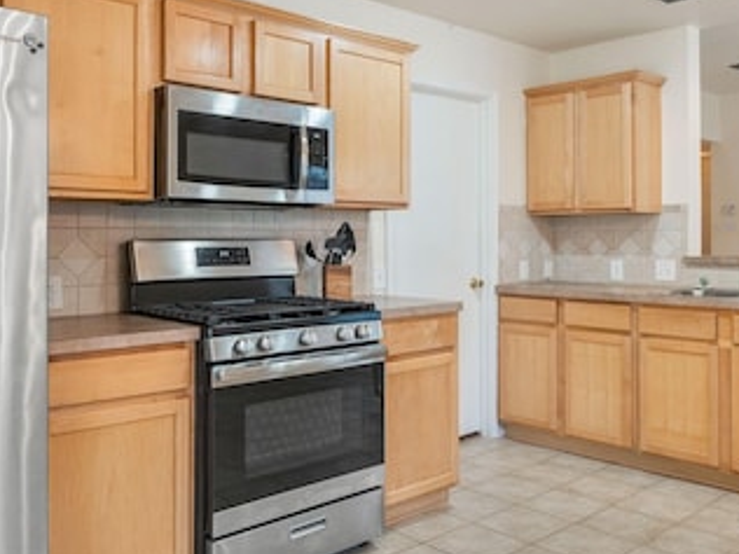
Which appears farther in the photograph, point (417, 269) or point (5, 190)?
point (417, 269)

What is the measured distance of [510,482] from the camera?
12.5ft

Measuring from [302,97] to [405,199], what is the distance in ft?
2.42

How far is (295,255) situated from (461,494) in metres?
1.39

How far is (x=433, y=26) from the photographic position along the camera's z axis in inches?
167

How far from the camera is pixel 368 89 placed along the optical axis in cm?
340

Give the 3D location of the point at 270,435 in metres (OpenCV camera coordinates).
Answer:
(-0.34, 0.55, 2.68)

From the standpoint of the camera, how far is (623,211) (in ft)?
14.4

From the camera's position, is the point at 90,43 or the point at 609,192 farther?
the point at 609,192

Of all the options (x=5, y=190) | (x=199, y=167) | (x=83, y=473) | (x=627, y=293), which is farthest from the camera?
(x=627, y=293)

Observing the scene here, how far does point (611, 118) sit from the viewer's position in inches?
171

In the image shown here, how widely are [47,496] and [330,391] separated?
1.05 m

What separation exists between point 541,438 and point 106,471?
9.17 ft

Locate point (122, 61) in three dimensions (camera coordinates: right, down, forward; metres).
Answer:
(-0.85, -0.75, 2.63)

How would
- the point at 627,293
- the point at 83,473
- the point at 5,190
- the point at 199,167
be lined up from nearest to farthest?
the point at 5,190 → the point at 83,473 → the point at 199,167 → the point at 627,293

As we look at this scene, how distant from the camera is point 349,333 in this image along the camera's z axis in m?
2.88

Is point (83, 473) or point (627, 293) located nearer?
point (83, 473)

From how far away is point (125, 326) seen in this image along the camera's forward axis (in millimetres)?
2554

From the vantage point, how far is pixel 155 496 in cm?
248

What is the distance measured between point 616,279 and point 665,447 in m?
1.19

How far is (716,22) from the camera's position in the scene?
4235 mm

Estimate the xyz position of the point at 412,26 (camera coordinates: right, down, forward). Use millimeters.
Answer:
(246, -1396, 4145)

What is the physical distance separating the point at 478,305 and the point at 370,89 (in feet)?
5.58
